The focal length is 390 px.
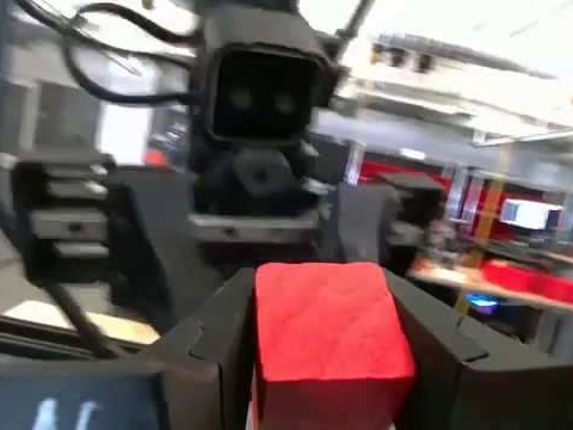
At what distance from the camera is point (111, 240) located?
0.149 meters

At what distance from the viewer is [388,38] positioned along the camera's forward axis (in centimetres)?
394.6

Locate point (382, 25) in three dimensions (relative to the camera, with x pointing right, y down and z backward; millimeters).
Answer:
(946, -1869, -3833)

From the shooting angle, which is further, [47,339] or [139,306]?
[47,339]

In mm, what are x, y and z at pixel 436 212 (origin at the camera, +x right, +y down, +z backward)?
(75, -1, -196)

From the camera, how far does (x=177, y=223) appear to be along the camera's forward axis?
0.136 m

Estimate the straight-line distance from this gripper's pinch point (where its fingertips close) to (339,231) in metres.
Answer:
0.049

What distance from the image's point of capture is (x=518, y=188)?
4.317 metres

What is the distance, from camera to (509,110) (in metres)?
4.330

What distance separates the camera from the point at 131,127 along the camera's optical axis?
4.281 metres

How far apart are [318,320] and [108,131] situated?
476.6 cm

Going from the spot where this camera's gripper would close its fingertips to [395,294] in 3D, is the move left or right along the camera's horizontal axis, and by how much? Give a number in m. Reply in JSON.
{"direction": "right", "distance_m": 0.018}

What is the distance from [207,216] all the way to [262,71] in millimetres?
66

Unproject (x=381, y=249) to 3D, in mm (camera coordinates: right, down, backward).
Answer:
(38, 14, -158)

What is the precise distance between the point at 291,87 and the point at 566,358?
3320 mm

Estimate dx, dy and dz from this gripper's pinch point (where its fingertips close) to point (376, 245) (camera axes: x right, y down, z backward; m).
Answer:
(0.029, -0.007, -0.047)

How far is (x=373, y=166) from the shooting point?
14.658 ft

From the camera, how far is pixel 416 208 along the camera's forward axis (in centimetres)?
19.2

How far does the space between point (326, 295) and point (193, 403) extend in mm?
42

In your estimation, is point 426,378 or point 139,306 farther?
point 139,306

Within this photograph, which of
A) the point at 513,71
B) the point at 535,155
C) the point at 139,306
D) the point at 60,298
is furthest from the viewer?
the point at 535,155

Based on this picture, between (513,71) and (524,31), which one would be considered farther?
(513,71)

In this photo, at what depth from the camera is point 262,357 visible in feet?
0.236

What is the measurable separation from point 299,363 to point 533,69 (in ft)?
15.946

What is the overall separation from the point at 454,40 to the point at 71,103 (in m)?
4.111

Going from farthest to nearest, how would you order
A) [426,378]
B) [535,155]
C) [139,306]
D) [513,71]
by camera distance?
[535,155], [513,71], [139,306], [426,378]

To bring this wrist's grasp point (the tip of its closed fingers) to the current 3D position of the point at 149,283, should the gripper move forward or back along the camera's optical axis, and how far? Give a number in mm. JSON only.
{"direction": "forward", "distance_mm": 36}
